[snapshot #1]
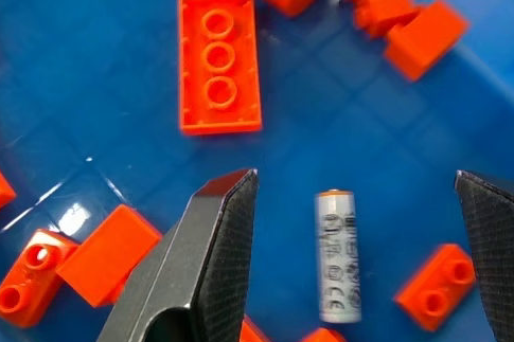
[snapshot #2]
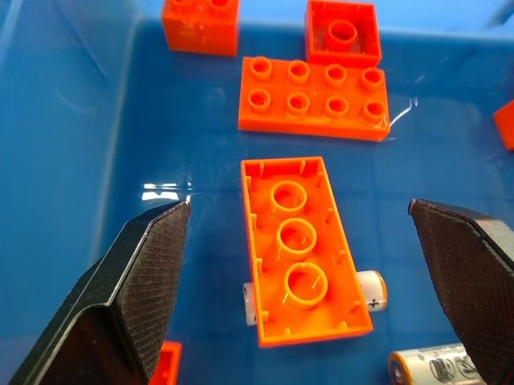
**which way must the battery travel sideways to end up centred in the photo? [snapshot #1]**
left

